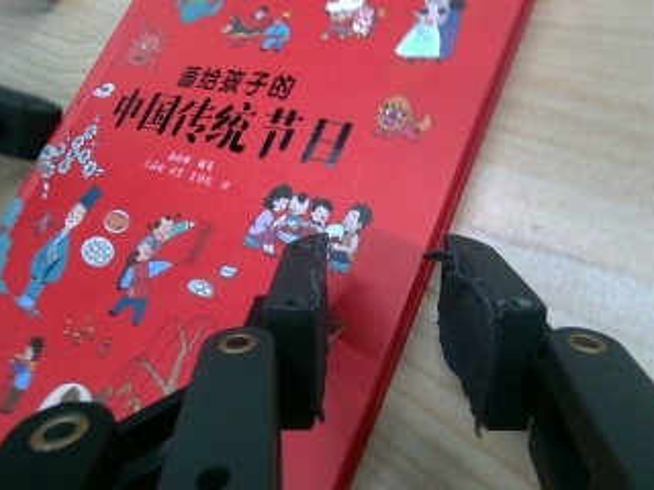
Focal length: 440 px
- distance from the spot at (170,31) to the cover @ (223,154): 7.8cm
- further back: the spot at (321,213) or the cover @ (223,154): The cover @ (223,154)
- the spot at (407,62) range from camera: 11.6cm
- Euclidean the spot at (360,188)–the spot at (321,213): 1.1cm
- farther item, the spot at (170,31) vs the spot at (107,401): The spot at (170,31)
- the spot at (144,386) distance from the spot at (107,401): 1.4cm
- depth of the spot at (321,111): 12.5cm
